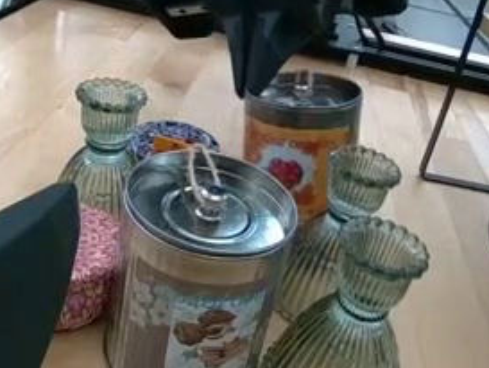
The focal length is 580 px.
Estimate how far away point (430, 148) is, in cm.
52.2
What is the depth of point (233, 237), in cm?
22.3
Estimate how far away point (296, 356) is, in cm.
25.4
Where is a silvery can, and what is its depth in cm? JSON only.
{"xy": [210, 209], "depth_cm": 23.1}
